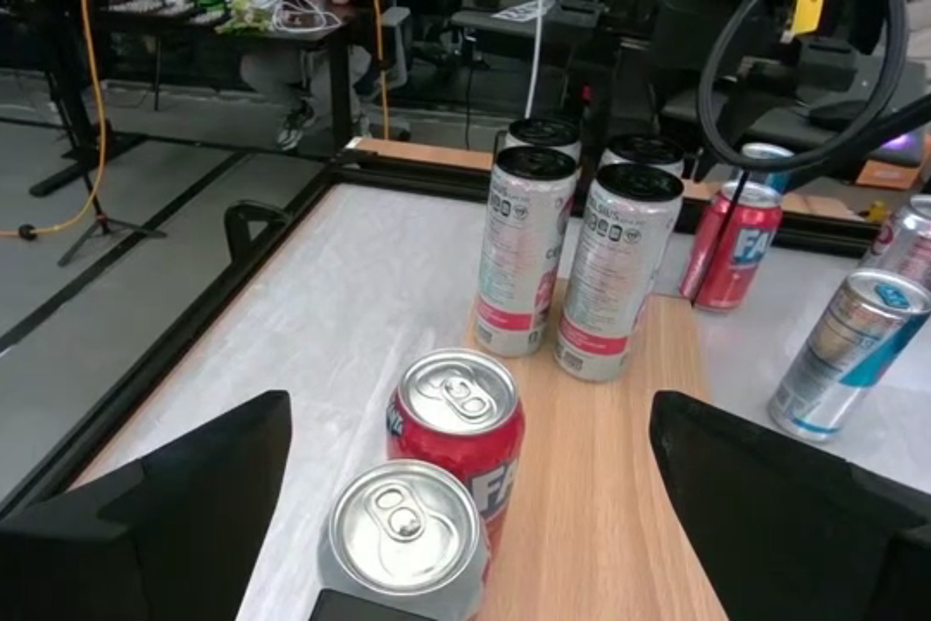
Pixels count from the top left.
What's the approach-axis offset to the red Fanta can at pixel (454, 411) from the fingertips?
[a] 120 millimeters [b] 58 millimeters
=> a
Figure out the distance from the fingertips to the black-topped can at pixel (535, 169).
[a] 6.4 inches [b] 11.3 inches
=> b
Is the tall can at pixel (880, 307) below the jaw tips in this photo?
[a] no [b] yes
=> a
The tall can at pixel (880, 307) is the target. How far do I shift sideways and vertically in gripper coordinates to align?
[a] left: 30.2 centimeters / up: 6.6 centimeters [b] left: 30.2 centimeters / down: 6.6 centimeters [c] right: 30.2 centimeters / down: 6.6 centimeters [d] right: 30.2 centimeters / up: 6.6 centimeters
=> c
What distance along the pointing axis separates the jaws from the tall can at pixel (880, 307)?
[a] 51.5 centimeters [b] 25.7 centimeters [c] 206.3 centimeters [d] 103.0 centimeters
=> b
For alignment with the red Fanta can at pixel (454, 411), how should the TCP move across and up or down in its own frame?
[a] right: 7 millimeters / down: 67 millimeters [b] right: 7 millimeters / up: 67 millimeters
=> a
